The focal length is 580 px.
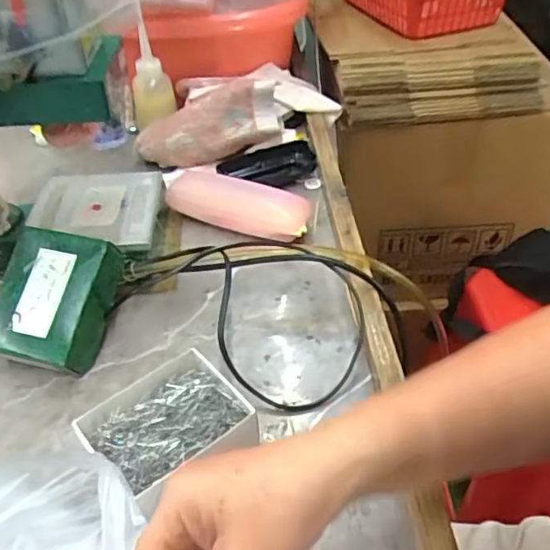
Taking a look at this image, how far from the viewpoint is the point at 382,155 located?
758 mm

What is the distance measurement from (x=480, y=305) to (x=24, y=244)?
1.868ft

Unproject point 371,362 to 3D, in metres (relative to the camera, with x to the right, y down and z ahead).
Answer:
(0.077, 0.070, 0.466)

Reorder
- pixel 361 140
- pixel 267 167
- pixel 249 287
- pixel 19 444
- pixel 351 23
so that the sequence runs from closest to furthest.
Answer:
1. pixel 19 444
2. pixel 249 287
3. pixel 267 167
4. pixel 361 140
5. pixel 351 23

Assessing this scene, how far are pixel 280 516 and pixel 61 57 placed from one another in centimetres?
35.8

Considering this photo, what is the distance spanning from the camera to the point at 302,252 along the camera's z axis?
19.68 inches

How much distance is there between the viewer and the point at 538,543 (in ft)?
1.509

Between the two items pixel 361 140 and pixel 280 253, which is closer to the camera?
pixel 280 253

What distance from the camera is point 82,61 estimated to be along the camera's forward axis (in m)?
0.439

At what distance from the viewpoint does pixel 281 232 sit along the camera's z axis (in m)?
0.564

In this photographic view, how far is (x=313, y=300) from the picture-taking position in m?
0.525

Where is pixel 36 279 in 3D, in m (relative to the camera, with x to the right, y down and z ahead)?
(-0.190, 0.003, 0.466)

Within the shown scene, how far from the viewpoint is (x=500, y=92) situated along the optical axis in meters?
0.723

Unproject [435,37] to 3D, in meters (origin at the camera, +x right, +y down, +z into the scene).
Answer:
(0.207, -0.305, 0.752)

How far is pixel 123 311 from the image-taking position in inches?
20.27

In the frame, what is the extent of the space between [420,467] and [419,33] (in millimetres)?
634

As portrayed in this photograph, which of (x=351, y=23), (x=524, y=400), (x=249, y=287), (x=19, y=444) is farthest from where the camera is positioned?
(x=351, y=23)

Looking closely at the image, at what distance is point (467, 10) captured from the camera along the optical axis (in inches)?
29.89

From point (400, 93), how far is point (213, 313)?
38.0cm

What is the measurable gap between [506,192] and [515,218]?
5.1 centimetres

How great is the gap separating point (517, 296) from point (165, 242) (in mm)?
468

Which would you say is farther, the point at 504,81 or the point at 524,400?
the point at 504,81

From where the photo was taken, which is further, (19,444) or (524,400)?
(19,444)
